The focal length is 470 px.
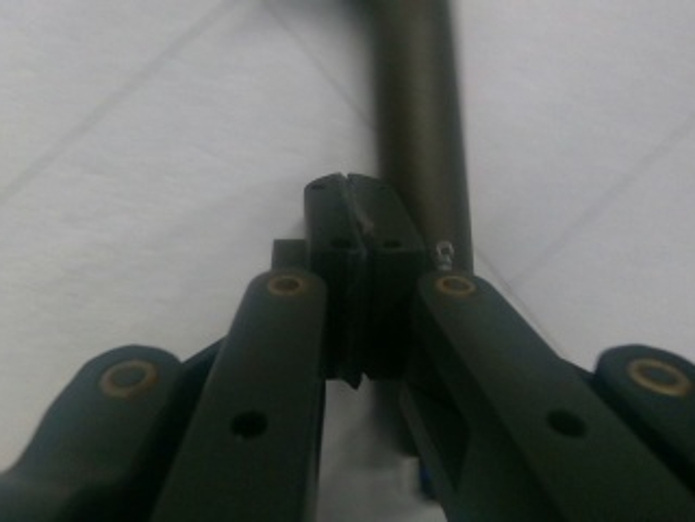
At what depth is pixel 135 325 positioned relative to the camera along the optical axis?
105 mm

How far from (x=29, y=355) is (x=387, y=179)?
0.090 m

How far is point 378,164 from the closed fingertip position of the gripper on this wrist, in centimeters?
2.1

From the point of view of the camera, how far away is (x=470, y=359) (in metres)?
0.065

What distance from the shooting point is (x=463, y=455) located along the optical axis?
0.217 feet

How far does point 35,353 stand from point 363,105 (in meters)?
0.094

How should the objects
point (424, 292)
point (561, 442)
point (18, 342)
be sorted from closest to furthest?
point (561, 442) < point (424, 292) < point (18, 342)

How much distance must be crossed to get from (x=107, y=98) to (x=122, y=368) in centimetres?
6.8

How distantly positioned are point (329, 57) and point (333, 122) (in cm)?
1.5

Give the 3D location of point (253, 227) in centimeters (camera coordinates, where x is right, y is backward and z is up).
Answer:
(-2.2, -10.8, 0.8)

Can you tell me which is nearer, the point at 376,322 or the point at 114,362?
the point at 114,362

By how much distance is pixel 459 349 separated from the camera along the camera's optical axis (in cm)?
6.6

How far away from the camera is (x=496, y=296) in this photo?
7.8cm

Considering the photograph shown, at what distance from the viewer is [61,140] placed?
10.1cm

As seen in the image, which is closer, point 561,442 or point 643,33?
point 561,442

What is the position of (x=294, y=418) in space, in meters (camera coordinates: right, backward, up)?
(-0.006, -0.054, -0.018)

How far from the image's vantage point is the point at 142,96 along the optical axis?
0.103m

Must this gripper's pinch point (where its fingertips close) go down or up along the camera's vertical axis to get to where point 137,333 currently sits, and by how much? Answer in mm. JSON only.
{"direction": "down", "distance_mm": 21}

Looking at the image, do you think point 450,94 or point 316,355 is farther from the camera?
point 450,94

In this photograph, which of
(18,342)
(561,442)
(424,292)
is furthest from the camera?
(18,342)

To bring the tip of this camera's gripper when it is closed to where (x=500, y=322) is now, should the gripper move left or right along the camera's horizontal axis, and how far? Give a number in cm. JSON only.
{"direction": "right", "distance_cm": 2.6}

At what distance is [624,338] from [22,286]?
0.144 meters

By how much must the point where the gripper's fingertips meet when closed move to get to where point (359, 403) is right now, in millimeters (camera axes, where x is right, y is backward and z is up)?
(6, -4, -38)

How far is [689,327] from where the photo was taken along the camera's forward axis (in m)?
0.124

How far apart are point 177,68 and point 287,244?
0.050 meters

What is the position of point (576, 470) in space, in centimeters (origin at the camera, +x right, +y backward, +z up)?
(2.3, -5.0, -2.2)

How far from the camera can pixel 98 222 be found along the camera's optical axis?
0.103m
